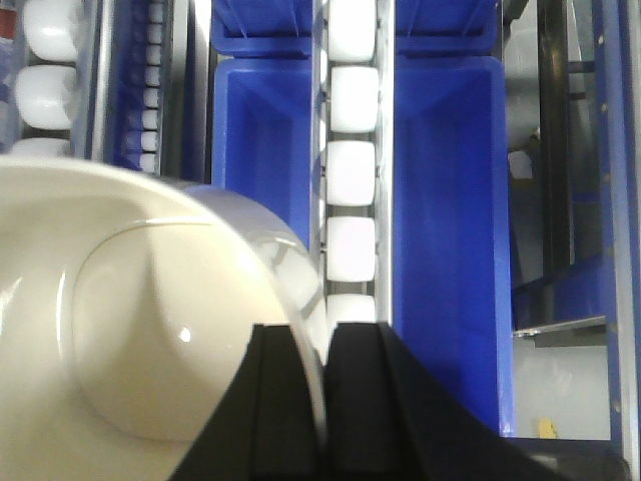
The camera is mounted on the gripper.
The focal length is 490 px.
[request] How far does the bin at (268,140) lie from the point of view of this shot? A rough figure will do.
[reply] Around 70 cm.
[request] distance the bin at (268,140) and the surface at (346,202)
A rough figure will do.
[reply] Around 49 cm.
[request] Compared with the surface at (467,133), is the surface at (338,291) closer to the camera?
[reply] Yep.
